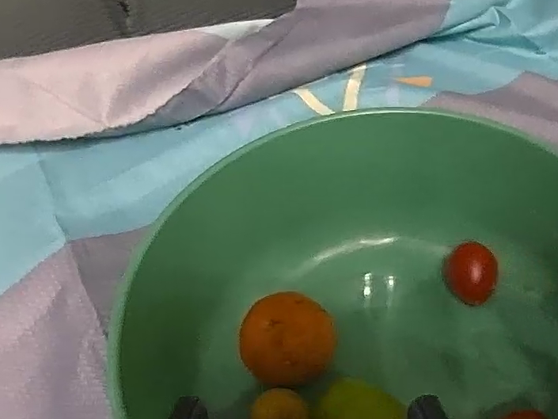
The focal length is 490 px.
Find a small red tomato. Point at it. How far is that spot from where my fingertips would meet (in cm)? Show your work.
Where the fingertips would meet: at (312, 408), depth: about 13.1 cm
Small red tomato: at (471, 268), depth: about 21.9 cm
Forward = object depth - fingertip depth = 21.9 - 13.1 = 8.8 cm
Right of the fingertips: about 7.4 cm
Down from the fingertips: about -4.1 cm
Straight-line distance = sqrt(forward^2 + right^2 + down^2) = sqrt(8.8^2 + 7.4^2 + (-4.1)^2) = 12.2 cm
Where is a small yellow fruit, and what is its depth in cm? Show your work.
Location: (277, 415)
Opposite edges: (250, 417), (309, 417)
Apparent size = 309 - 250 = 59 px
True size: about 2.4 cm
Distance = focal length * true size / apparent size = 490 * 2.4 / 59 = 19.9 cm
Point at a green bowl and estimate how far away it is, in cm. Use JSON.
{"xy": [347, 211], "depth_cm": 24.1}
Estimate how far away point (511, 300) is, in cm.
22.8
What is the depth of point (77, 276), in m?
0.232
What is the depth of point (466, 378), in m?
0.212
